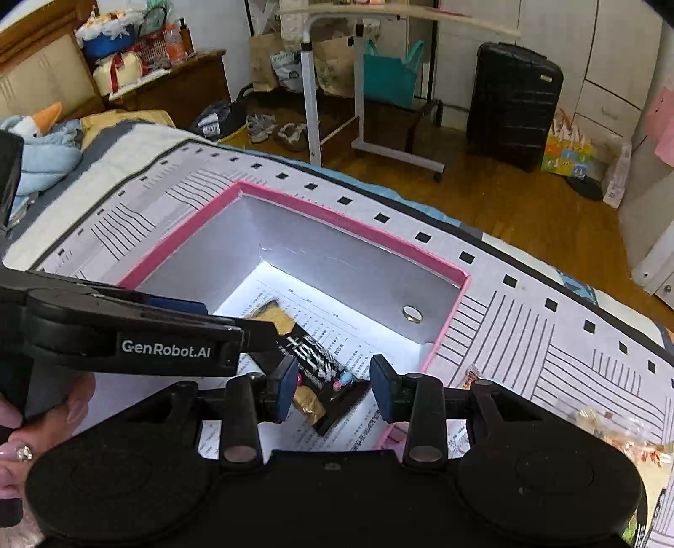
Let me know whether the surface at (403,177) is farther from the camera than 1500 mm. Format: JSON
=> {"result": false}
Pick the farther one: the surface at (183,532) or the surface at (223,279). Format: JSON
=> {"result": "surface at (223,279)"}
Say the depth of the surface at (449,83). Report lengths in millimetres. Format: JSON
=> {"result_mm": 1108}
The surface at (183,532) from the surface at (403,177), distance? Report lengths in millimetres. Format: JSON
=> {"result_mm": 1171}
